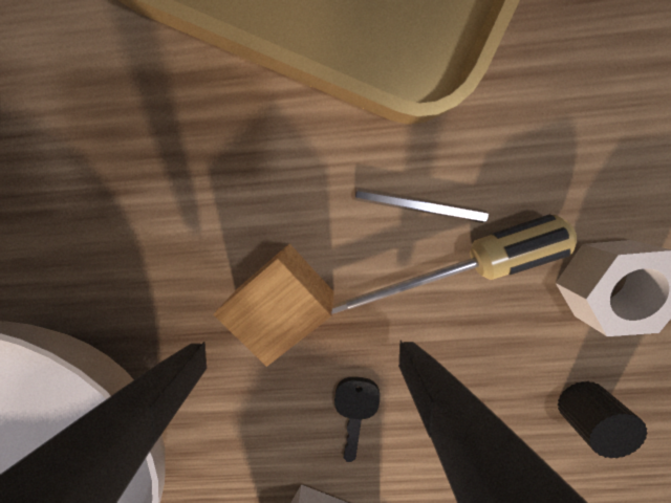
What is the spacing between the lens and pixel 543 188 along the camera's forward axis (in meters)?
0.141

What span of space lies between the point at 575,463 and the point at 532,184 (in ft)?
0.560

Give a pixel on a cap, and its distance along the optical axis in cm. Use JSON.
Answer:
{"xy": [602, 420], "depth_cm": 14.5}

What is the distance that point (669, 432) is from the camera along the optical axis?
173mm

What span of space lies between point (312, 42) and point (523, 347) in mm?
181

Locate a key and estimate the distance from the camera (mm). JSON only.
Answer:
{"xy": [355, 408], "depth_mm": 171}

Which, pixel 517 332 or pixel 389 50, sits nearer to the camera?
pixel 389 50

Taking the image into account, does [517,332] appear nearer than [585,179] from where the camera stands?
No

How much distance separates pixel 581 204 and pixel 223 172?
17.0cm

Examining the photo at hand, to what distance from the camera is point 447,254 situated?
0.151 metres

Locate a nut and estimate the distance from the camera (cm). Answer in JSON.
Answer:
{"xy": [635, 296], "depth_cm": 14.5}

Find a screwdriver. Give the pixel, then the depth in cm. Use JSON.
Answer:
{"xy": [494, 256], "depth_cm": 13.1}

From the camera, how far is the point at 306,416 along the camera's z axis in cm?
17.8

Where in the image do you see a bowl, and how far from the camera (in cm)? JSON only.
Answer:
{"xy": [60, 397], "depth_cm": 17.6}

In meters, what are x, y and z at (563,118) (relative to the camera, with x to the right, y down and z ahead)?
(0.101, -0.058, 0.134)

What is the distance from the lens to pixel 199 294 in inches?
6.33

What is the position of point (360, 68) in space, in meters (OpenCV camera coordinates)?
(0.010, -0.078, 0.128)

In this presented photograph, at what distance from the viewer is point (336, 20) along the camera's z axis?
124mm

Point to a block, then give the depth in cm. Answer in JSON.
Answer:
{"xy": [277, 306], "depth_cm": 13.1}

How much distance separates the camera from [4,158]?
14.6 centimetres

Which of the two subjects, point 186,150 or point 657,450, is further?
point 657,450

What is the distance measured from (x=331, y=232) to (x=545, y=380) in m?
0.144

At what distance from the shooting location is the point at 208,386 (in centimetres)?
17.5
